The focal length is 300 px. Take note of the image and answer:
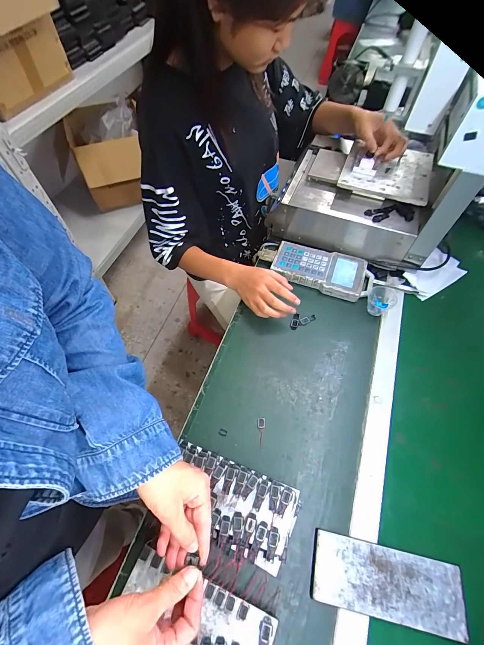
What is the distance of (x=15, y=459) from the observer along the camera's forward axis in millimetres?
188

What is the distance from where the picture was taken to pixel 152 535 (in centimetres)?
42.4

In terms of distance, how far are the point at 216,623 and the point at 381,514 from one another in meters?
0.274

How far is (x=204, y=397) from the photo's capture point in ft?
1.792

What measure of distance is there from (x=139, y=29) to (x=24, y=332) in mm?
1561

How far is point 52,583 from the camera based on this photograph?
26.9 centimetres

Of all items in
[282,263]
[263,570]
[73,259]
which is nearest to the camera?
[73,259]

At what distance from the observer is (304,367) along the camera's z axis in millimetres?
577

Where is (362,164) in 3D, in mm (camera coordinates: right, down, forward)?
(260, -342, 640)

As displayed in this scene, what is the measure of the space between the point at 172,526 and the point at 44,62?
4.027ft

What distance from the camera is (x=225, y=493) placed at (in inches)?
17.18

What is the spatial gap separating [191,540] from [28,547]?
0.162 m

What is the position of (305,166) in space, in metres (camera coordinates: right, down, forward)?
(0.150, -0.372, 0.703)

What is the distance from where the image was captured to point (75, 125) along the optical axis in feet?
4.347

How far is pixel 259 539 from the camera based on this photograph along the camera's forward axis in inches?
16.00

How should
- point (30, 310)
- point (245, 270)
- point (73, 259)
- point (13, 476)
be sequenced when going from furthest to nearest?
point (245, 270) → point (73, 259) → point (30, 310) → point (13, 476)

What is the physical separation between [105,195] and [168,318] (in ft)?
2.178

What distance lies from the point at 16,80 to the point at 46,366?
1.048 meters

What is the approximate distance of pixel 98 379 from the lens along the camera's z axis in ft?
1.111

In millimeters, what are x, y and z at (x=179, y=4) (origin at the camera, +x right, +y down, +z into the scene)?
(-98, -503, 466)

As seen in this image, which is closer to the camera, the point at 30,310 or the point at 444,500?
the point at 30,310

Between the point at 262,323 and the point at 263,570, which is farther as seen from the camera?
the point at 262,323

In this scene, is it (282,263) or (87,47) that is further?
(87,47)
